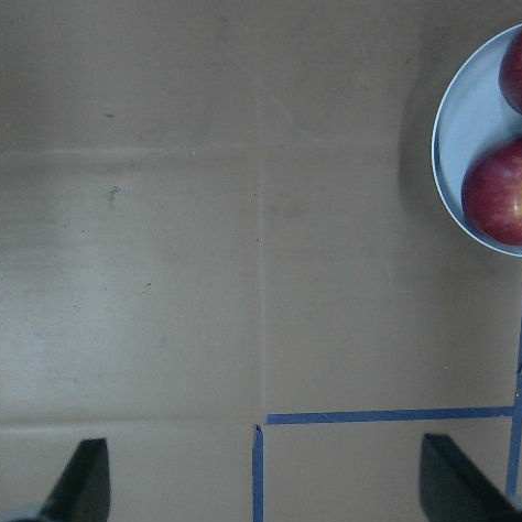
> how far in front of the tool tip is the apple at pixel <515, 187>, along the approach
Tell me briefly.
Estimated 20.4 centimeters.
> In gripper coordinates, how is the plate at pixel <477, 120> offset from the fingertips? Answer in a sentence.
The plate at pixel <477, 120> is 18.9 centimeters to the right, 15.0 centimeters up and 25.8 centimeters forward.
> With depth held fixed, what translation aligns the gripper with the apple at pixel <515, 187>? Answer in a sentence.
I'd say 19.2 centimeters to the right and 9.4 centimeters up.
